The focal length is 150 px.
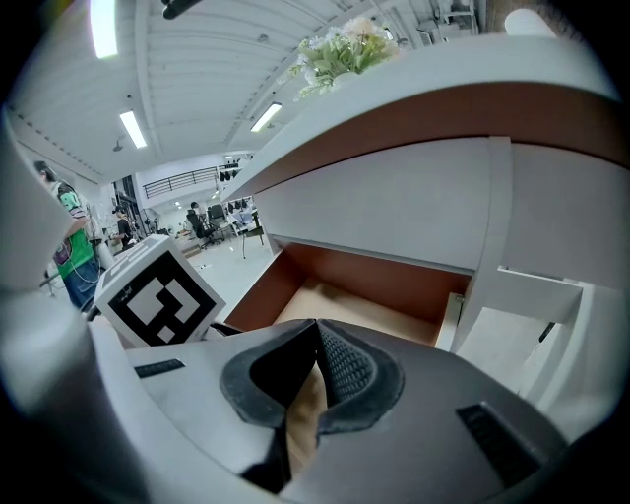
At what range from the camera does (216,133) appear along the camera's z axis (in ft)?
9.13

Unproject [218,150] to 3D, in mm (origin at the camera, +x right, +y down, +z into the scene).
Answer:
(-2875, -2829, 3369)

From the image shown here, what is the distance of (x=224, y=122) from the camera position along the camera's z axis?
2490 millimetres

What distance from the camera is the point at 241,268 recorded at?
5.895 feet

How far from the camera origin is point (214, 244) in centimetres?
337.0

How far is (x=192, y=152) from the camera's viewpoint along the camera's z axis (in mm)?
2962

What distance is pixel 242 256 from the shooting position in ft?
7.21

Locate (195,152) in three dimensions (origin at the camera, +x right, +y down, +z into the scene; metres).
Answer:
(-3.395, -2.668, 3.012)

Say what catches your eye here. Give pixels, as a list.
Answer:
- drawer [364, 296]

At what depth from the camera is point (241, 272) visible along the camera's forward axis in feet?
5.54

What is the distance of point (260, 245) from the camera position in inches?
99.62
